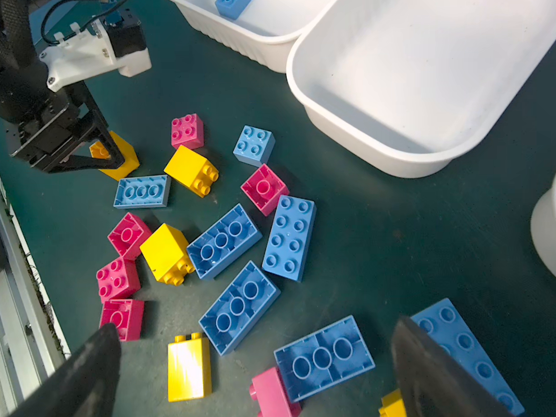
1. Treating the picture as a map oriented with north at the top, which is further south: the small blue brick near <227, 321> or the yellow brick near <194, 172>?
the small blue brick
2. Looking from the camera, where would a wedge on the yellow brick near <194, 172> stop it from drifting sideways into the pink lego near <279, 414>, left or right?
right
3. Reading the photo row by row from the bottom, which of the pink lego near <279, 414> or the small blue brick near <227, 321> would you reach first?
the pink lego
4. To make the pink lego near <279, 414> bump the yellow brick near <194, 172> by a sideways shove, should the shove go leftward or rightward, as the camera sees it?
leftward
